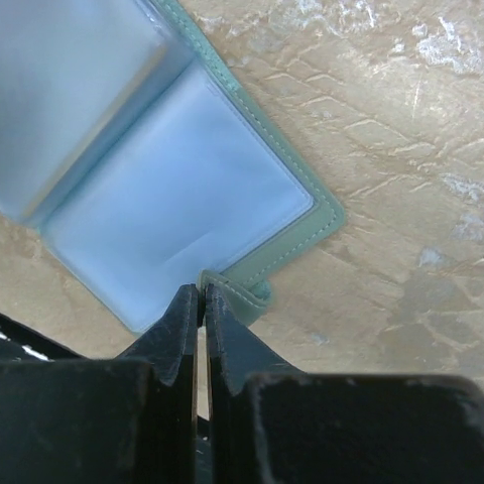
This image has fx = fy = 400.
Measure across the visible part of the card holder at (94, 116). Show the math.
Physical size ≈ 10.0 cm
Edge pixels: (22, 223), (198, 28)
Size in pixels = √((198 - 22)² + (223 - 28)²) = 263 px
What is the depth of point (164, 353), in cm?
8.3
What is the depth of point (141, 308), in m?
0.170
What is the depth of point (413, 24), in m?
0.118
